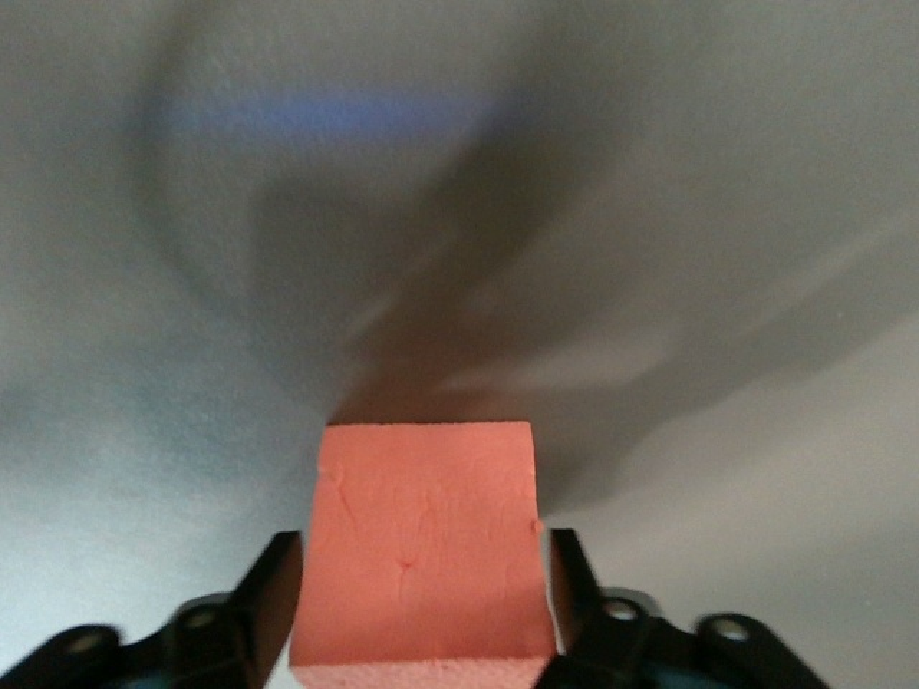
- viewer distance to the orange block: 0.131 m
